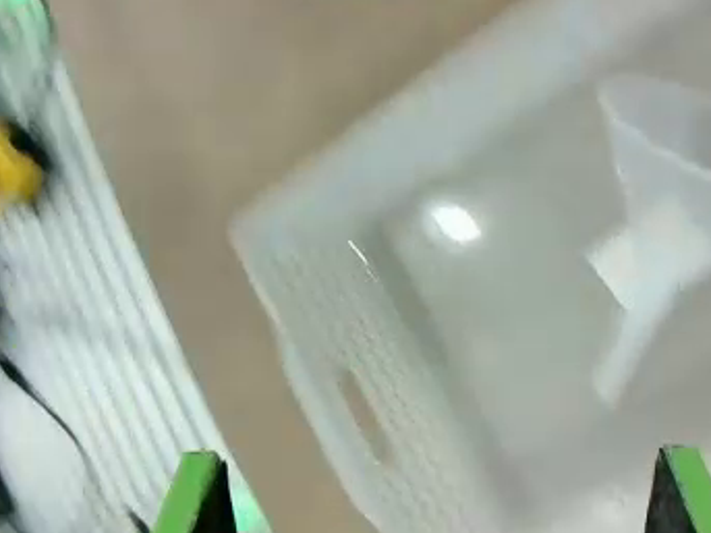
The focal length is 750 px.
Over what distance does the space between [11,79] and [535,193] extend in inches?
27.46

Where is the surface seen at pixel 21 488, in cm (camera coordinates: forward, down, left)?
(83.7, 27.0, 41.3)

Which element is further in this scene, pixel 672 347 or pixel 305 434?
pixel 305 434

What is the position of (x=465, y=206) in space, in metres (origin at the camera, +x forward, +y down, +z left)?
(0.365, -0.030, -0.054)

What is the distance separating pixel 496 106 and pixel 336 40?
115mm

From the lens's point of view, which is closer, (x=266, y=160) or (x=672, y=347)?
(x=672, y=347)

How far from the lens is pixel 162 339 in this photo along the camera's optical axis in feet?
2.220

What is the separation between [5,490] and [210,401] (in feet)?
1.855

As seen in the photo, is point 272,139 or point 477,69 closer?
point 477,69

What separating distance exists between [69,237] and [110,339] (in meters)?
0.119

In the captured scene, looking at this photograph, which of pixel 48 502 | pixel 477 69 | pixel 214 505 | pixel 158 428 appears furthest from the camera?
pixel 48 502

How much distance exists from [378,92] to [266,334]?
0.506 ft

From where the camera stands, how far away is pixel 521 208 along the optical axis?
350mm

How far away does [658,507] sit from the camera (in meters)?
0.122

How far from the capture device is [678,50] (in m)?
0.305

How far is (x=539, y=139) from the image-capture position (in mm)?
343

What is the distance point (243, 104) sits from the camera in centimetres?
43.5

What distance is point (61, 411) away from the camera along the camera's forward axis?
776mm

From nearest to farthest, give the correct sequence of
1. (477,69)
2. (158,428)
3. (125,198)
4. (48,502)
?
1. (477,69)
2. (125,198)
3. (158,428)
4. (48,502)

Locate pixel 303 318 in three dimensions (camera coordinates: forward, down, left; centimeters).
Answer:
(34.7, 2.4, 2.4)

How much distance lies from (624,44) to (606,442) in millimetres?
186

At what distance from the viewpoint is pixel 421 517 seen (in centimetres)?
32.9

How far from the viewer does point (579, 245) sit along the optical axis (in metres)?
0.336
